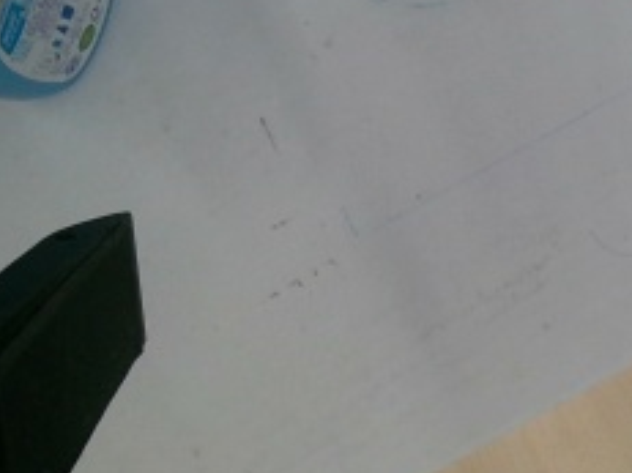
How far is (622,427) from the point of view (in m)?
0.293

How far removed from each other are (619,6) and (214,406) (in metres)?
0.256

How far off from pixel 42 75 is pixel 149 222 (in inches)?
3.01

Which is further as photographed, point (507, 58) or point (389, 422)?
point (389, 422)

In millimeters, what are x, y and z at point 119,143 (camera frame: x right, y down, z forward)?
(-82, -39, 253)

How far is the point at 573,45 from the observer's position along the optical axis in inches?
9.95

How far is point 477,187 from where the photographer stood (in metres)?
0.264

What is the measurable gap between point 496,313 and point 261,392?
0.115 metres

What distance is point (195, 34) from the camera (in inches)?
9.63

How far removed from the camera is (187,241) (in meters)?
0.263

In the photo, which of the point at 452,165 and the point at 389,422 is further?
the point at 389,422

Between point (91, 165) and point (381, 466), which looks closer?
point (91, 165)

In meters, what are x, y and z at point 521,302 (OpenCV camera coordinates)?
(0.097, 0.031, 0.276)

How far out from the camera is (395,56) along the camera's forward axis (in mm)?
250

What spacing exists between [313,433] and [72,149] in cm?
16.7

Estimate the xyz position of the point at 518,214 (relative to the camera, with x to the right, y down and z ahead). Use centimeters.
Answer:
(9.3, -1.0, 26.8)

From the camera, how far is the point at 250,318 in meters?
0.271

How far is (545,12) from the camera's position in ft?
0.818

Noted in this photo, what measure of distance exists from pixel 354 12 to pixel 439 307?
13.7 centimetres

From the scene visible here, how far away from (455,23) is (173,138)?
0.427ft

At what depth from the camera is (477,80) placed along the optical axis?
254 mm
